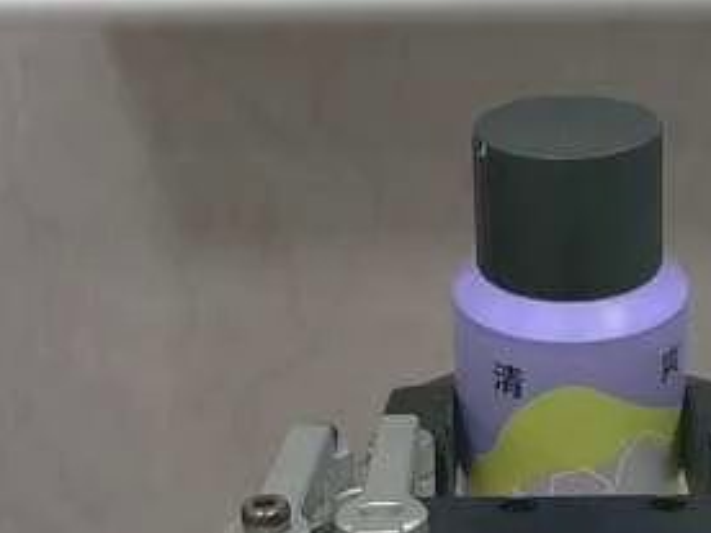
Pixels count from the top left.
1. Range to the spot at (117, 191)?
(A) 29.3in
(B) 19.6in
(B)
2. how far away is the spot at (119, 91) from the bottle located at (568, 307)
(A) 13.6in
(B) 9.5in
(A)
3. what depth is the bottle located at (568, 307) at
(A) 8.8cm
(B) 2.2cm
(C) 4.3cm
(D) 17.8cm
(D)
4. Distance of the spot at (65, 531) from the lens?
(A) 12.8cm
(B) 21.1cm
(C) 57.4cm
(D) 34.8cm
(C)
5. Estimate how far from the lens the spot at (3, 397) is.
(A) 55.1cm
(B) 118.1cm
(A)
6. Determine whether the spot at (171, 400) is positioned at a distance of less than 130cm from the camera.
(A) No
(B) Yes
(B)
